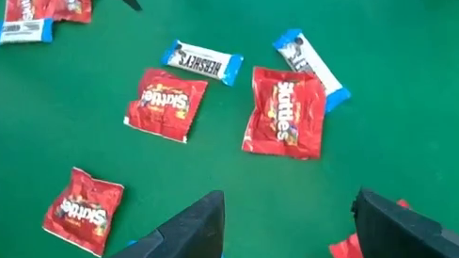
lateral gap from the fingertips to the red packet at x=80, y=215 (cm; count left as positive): +19.7
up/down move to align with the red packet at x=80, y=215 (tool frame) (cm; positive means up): -11.5
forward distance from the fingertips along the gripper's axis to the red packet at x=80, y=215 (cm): 16.9
